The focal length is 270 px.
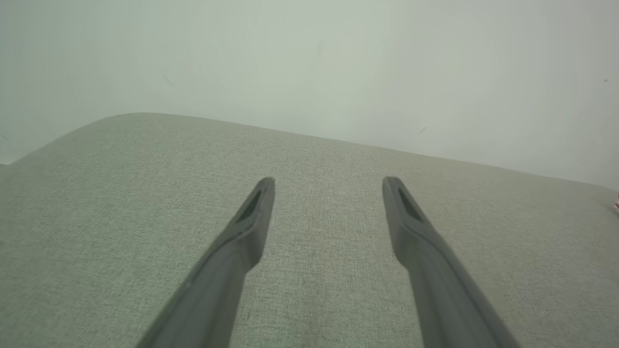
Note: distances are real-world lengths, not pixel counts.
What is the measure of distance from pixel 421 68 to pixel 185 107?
0.521m

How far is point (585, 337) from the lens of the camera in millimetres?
191

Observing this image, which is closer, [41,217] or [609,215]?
[41,217]

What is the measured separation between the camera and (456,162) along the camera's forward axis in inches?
18.32

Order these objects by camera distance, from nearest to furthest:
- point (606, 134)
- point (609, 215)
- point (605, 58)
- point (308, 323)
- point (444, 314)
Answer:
point (444, 314) < point (308, 323) < point (609, 215) < point (605, 58) < point (606, 134)

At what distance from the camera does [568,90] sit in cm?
55.0

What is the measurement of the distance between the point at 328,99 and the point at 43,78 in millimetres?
623

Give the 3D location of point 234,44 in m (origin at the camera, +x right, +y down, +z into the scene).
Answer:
(-0.149, -0.260, 0.547)

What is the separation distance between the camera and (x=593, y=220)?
0.342 metres

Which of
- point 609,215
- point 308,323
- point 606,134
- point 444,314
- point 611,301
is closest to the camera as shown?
point 444,314

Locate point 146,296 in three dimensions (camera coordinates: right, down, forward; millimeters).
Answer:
(-112, 85, 186)

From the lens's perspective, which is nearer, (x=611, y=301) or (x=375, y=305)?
(x=375, y=305)

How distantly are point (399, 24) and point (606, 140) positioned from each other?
609 millimetres

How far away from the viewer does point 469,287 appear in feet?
0.195

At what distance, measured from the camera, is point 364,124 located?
2.018ft

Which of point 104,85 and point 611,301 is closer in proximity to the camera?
point 611,301

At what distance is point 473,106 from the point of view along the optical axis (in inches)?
22.89

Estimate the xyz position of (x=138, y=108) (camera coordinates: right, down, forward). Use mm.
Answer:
(-380, -146, 615)

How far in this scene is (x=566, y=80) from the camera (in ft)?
1.769

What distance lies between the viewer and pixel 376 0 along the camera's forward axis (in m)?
0.499

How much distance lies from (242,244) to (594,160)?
93.1 cm

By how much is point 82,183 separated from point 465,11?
26.10 inches

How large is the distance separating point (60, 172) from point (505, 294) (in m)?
0.457
